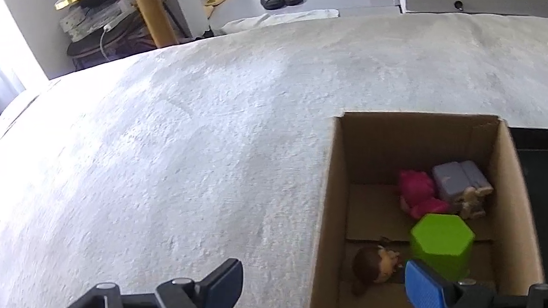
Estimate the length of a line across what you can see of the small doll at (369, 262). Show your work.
Actual span ≈ 3.3 cm
Edges: (361, 247), (381, 283)
Span in the image = √((381 − 361)² + (283 − 247)²) = 41 px
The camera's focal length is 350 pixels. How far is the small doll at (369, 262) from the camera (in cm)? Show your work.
Depth = focal length × actual span ÷ span in the image = 350 × 3.3 ÷ 41 = 28.2 cm
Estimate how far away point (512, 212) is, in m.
0.241
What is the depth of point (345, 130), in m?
0.303
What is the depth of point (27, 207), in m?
0.469
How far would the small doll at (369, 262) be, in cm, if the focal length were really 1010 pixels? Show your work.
Depth = focal length × actual span ÷ span in the image = 1010 × 3.3 ÷ 41 = 81.3 cm
